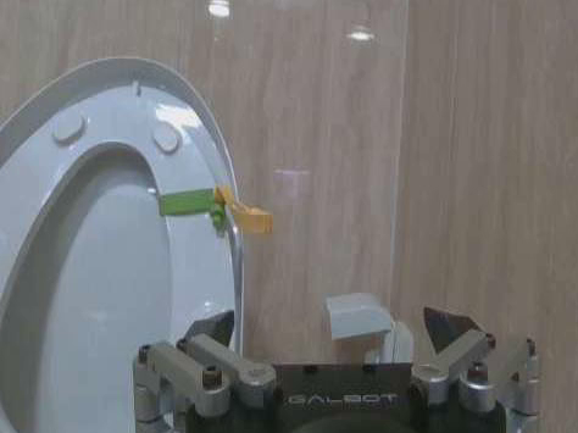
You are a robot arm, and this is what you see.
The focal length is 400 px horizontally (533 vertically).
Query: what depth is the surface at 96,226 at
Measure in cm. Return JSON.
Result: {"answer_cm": 57.3}
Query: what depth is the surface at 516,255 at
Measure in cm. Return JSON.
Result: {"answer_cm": 42.8}
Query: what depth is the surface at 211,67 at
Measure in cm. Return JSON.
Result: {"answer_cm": 82.4}
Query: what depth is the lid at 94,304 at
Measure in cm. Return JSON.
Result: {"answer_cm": 56.2}
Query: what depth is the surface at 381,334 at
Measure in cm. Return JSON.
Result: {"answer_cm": 69.2}
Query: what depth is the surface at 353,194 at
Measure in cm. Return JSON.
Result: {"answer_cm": 80.8}
